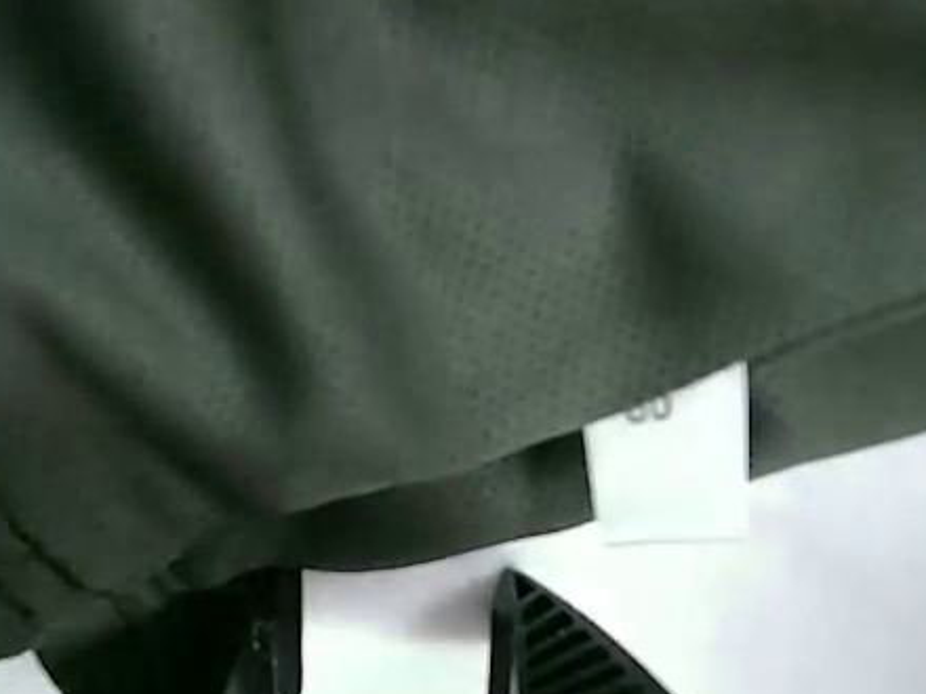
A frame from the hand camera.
> I'm about to grab the white tag. How wide is it in inches?
0.7
